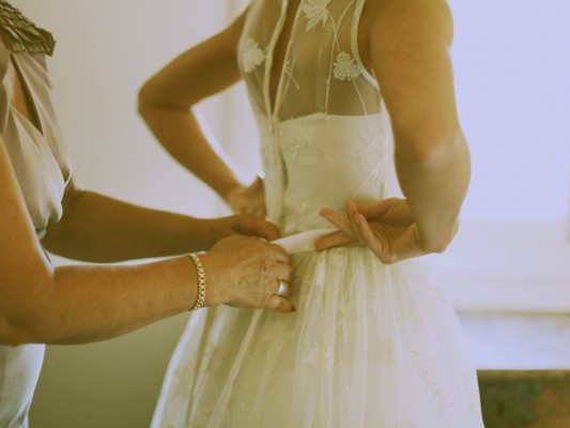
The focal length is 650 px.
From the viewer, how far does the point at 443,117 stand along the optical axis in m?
0.69

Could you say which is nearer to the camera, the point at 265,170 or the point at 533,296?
the point at 265,170

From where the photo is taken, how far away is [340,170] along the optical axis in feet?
2.96

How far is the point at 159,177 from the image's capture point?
1483mm

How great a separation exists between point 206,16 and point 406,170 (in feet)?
2.89

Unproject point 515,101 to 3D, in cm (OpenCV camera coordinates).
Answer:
(60, -29, 169)

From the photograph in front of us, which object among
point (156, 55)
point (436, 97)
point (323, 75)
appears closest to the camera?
point (436, 97)

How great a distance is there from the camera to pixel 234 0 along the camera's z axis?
4.68 ft

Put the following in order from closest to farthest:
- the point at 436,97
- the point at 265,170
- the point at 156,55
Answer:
the point at 436,97
the point at 265,170
the point at 156,55

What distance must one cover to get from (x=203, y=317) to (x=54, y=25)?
75cm

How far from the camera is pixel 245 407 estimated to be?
34.4 inches

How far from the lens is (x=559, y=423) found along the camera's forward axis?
1297mm

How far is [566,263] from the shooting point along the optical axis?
1710mm

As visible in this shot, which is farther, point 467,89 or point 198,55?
point 467,89

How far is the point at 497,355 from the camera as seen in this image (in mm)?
1334

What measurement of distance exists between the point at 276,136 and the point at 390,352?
1.13ft

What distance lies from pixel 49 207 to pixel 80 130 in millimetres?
652

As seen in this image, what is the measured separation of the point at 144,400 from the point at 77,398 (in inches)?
5.9

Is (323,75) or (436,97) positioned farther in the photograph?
(323,75)

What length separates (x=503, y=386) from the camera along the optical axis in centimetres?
126

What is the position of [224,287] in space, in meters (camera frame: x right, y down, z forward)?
(-0.08, 0.09, 0.83)

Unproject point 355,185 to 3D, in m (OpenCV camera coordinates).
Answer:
(0.10, -0.04, 0.91)

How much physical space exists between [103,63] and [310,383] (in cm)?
92
